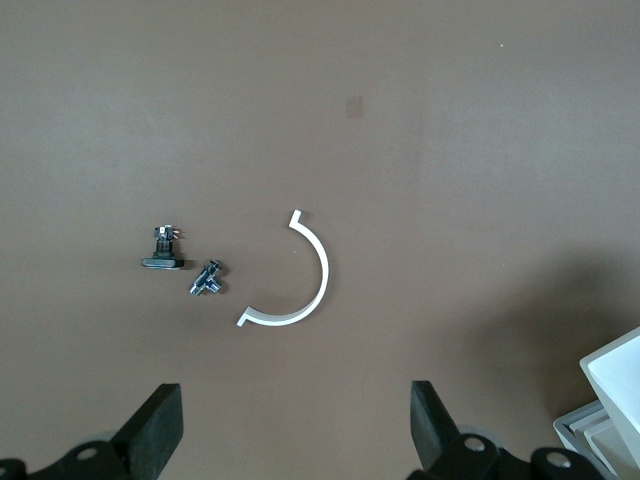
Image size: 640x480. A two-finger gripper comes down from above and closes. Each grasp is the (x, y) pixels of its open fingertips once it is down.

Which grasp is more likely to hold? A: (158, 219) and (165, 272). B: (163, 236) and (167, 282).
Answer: A

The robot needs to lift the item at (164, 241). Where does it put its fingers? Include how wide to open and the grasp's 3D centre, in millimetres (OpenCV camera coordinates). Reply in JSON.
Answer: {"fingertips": [[135, 257], [185, 246]], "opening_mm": 80, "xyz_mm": [-244, 12, 579]}

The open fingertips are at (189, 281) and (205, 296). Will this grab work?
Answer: Yes

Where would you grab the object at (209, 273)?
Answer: [[196, 270], [226, 292]]

